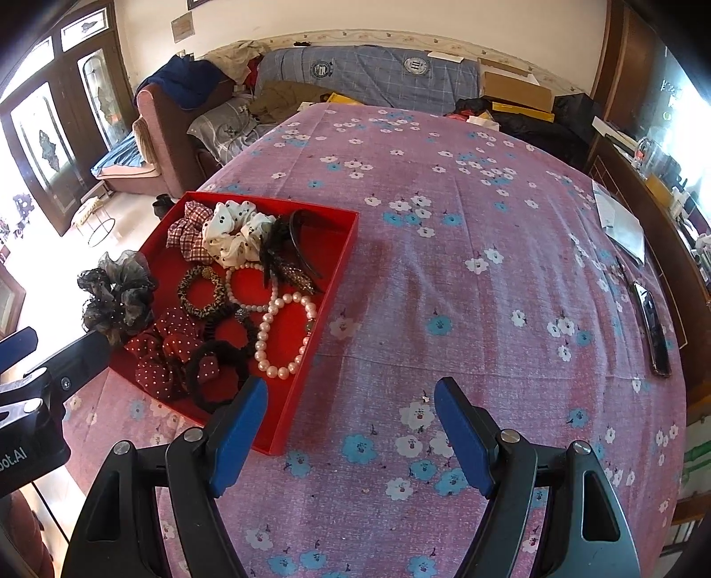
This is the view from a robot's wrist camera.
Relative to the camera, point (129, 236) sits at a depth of 148.0 centimetres.
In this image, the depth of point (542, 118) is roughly 78.7 centimetres.
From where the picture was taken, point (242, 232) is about 24.5 centimetres away.
